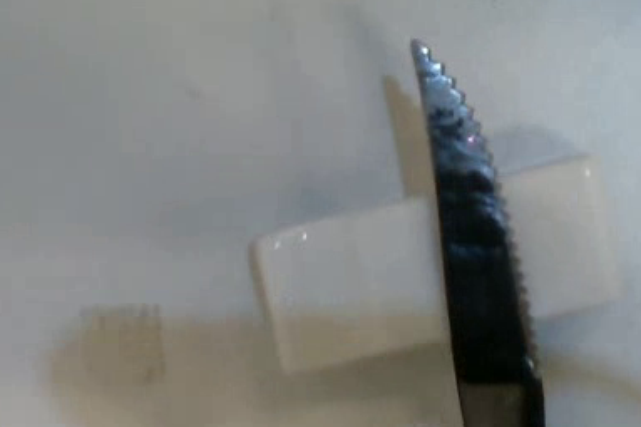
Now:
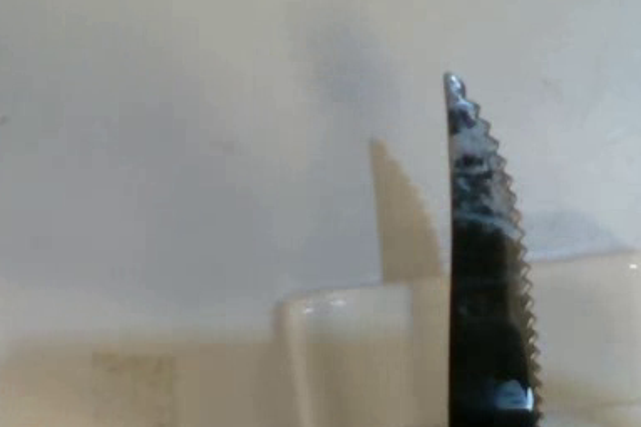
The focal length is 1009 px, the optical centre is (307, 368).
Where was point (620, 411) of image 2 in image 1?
[590, 317]
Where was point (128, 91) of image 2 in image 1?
[90, 48]
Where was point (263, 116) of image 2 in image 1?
[221, 60]
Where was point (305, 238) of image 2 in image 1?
[272, 176]
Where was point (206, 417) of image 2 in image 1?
[194, 357]
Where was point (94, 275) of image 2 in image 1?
[75, 229]
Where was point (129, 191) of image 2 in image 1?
[100, 145]
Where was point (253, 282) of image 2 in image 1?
[226, 222]
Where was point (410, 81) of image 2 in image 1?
[360, 11]
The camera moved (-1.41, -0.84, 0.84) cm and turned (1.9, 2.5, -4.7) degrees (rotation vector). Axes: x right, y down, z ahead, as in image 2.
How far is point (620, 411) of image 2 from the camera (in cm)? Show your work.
In image 1: (590, 317)
Lens distortion: small
With the camera's turn undone = (590, 317) rotated by (-1.9, -2.5, 4.7) degrees = (545, 372)
Disparity in x = 545 - 620 = -75 px
Pixels from centre = 545 - 307 = 238 px
Depth = (focal length * move right - pixels from centre * move ahead) / disparity = (1009 * (-1.41) - 238 * 0.84) / (-75) = (-1422.69 - 199.92) / (-75) = -1622.61 / (-75) = 21.6 cm
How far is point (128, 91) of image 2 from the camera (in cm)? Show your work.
In image 1: (90, 48)
Lens distortion: small
With the camera's turn undone = (90, 48) rotated by (-1.9, -2.5, 4.7) degrees = (72, 63)
Disparity in x = 72 - 128 = -56 px
Pixels from centre = 72 - 307 = -235 px
Depth = (focal length * move right - pixels from centre * move ahead) / disparity = (1009 * (-1.41) - (-235) * 0.84) / (-56) = (-1422.69 - (-197.4)) / (-56) = -1225.29 / (-56) = 21.9 cm
